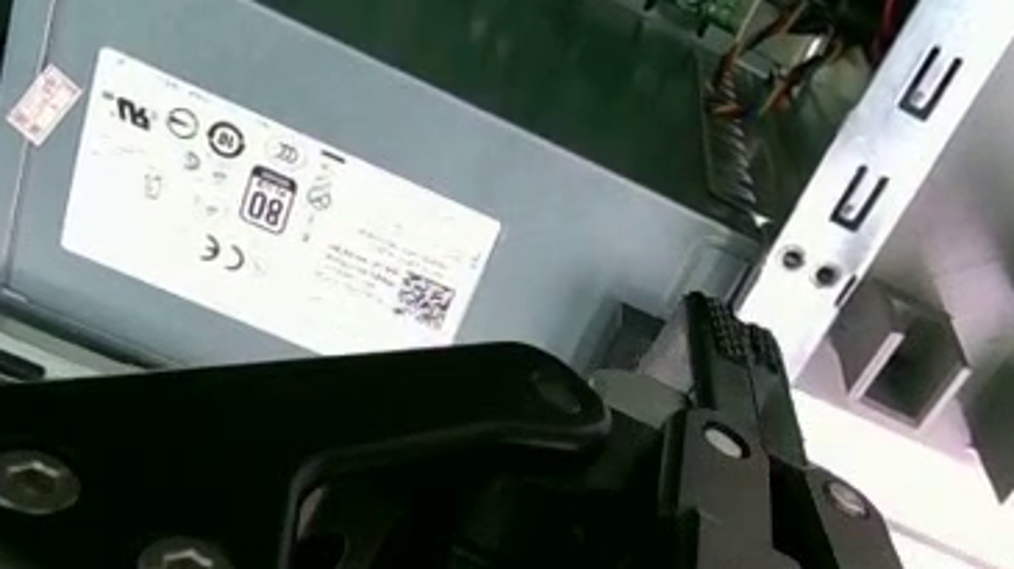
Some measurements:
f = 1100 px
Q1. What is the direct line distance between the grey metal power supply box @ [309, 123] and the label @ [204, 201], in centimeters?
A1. Around 2.7 centimeters

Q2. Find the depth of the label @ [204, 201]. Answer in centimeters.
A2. Around 20.9 centimeters

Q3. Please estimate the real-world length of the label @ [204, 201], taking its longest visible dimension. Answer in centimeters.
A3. Around 7.8 centimeters

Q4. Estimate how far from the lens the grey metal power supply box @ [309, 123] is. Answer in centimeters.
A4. Around 20.1 centimeters

